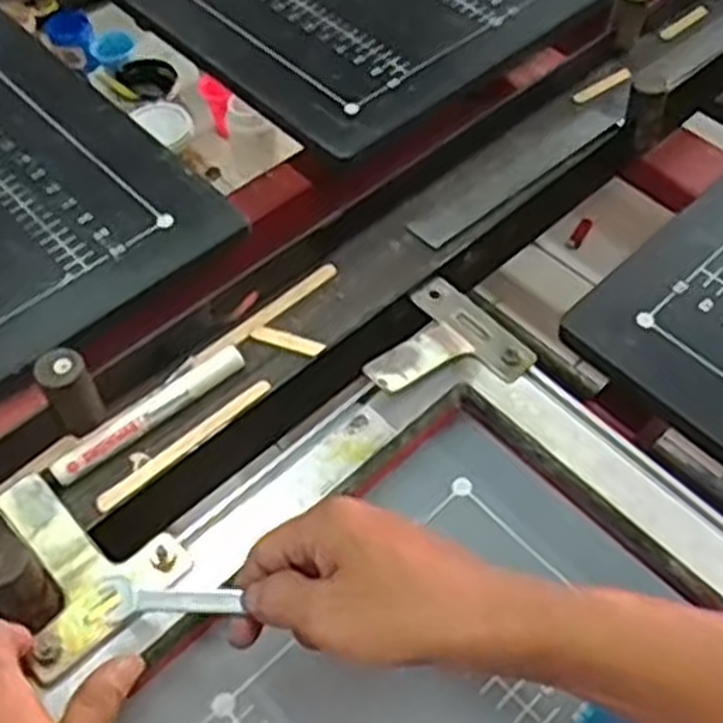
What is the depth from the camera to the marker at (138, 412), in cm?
52.3
